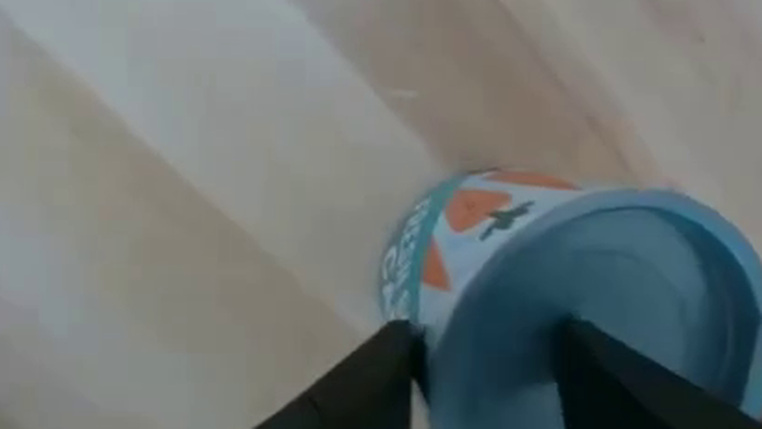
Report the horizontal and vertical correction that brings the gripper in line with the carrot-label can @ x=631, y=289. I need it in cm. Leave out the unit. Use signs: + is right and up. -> [2.4, 1.2]
